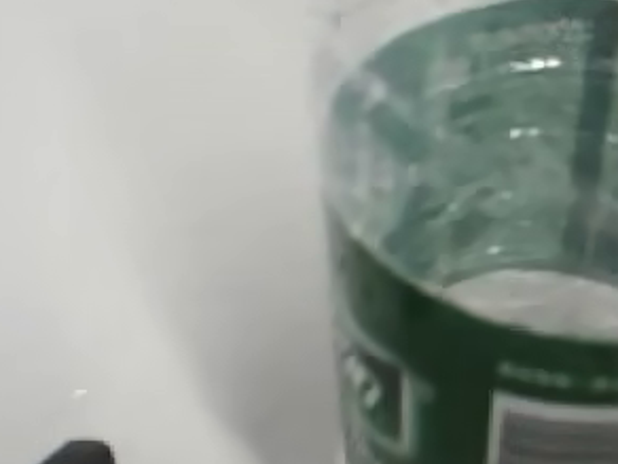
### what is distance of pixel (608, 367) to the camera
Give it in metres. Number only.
0.090

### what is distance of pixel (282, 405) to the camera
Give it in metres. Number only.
0.183

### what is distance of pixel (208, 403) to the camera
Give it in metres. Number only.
0.185

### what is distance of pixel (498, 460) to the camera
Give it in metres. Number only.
0.102

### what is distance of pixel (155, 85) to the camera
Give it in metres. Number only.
0.261

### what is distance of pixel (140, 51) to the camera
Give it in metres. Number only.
0.274

